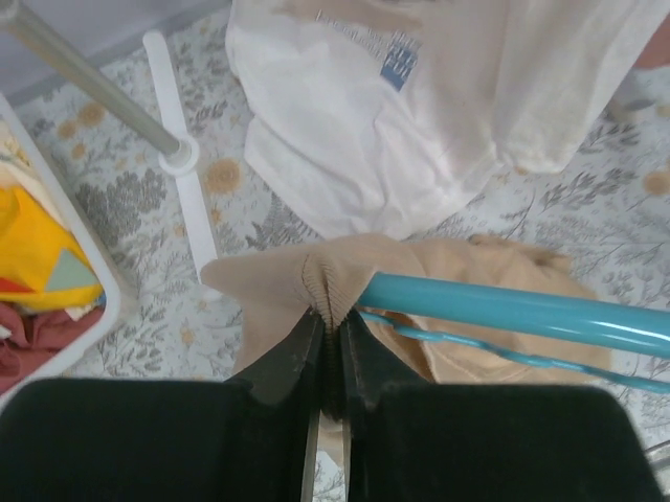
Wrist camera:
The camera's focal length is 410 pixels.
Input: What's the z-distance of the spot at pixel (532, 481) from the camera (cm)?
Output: The spot at pixel (532, 481) sits about 3.0 centimetres away.
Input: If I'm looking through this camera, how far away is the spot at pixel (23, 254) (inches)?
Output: 16.0 inches, roughly.
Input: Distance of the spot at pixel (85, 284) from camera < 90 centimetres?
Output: yes
